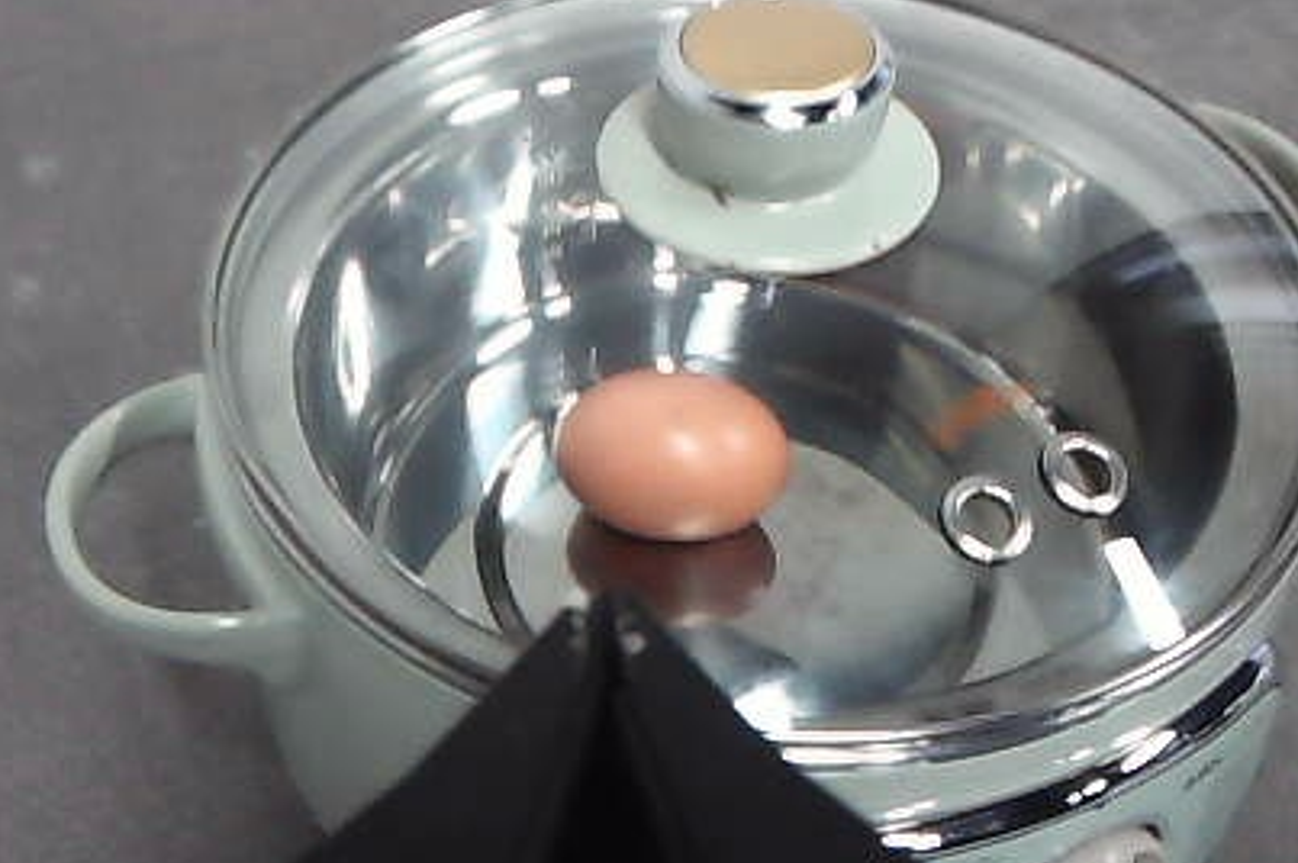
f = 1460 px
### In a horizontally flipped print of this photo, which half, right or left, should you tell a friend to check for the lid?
left

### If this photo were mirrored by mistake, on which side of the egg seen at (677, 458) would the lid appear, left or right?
left

